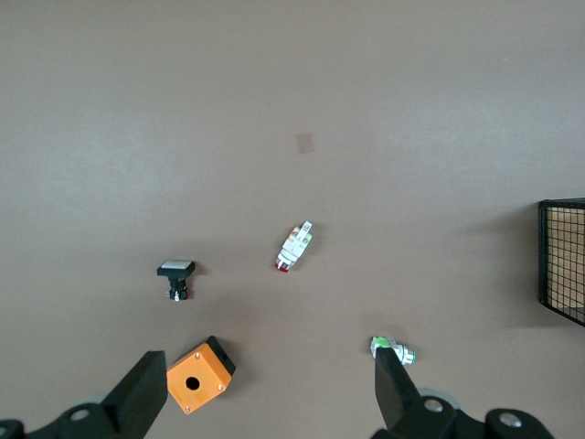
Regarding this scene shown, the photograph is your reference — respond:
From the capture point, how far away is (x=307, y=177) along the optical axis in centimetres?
54.6

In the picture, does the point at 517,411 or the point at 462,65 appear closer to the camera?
the point at 517,411

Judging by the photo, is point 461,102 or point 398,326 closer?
point 461,102

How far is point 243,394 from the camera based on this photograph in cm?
59.3

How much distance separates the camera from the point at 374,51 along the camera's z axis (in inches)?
20.41

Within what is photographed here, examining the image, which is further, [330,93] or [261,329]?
[261,329]

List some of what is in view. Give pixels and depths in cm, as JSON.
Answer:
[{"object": "red button", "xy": [294, 247], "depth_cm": 53.0}]

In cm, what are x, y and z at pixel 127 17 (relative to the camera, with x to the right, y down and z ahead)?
(-26.0, -31.9, 54.4)

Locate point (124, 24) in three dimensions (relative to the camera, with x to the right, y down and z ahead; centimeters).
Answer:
(-26.5, -31.0, 54.5)

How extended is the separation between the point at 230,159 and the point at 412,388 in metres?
0.48

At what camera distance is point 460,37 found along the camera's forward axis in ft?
1.66

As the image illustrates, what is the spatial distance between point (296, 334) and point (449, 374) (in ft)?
0.82

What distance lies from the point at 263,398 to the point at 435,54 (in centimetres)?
60.2

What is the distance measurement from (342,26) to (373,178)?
229 millimetres

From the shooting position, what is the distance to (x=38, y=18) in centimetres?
55.6

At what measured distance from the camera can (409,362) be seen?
536mm

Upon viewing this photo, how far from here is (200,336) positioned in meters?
0.59

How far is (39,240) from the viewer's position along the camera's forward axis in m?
0.59
